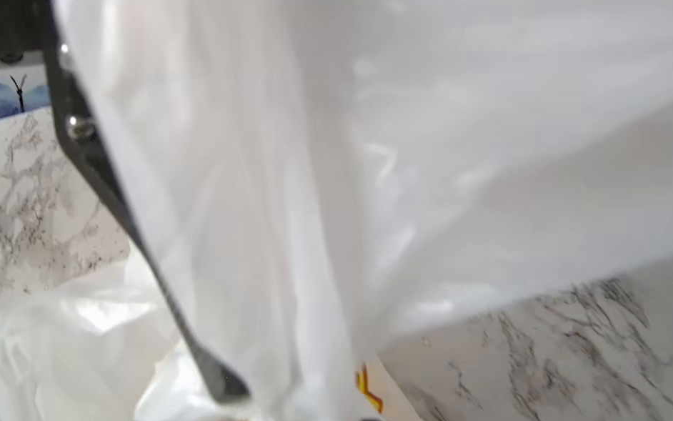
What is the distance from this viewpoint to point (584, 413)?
374 millimetres

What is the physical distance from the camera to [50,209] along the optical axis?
0.46 m

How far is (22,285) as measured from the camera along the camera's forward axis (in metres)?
0.41

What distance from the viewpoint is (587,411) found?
37.5 cm

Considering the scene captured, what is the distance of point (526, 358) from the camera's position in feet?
1.29
